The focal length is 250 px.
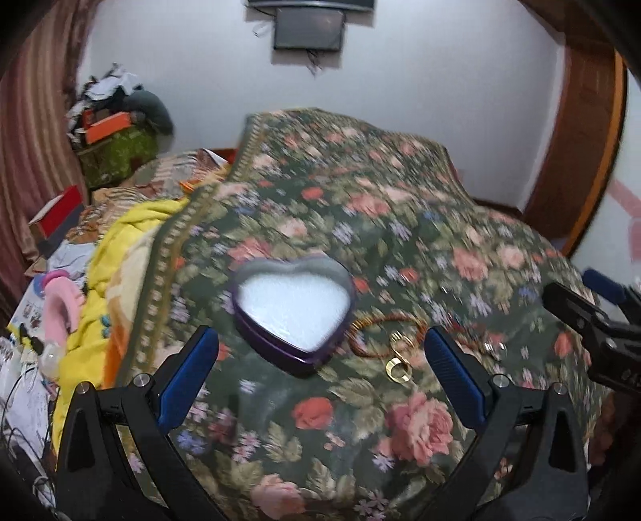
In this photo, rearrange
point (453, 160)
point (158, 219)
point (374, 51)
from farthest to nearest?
point (453, 160)
point (374, 51)
point (158, 219)

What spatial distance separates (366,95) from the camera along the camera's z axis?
1.27m

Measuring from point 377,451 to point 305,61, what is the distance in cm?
164.4

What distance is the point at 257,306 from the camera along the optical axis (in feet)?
0.59

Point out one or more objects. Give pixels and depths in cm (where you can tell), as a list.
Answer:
- yellow blanket (119, 256)
- floral bedspread (400, 224): 29.8 cm
- purple heart-shaped tin (294, 313): 17.9 cm
- brown bead bracelet (381, 332)

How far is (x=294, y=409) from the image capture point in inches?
5.73

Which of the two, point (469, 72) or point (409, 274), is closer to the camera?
point (409, 274)

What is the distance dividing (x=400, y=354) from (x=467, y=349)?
0.08 meters

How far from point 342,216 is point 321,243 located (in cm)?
5.1

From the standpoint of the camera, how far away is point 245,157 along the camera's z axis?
58.0cm

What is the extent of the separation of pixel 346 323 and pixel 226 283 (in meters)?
0.12

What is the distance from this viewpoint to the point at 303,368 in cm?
16.2

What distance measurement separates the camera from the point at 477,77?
3.598 ft

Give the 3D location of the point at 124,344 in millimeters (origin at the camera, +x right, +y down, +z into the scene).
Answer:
(-236, 102, 211)

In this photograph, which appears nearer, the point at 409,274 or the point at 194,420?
the point at 194,420

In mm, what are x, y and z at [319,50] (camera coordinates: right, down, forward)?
(-12, -1225, 1066)

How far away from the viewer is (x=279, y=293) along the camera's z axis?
0.637 feet

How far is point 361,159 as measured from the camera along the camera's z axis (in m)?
0.65
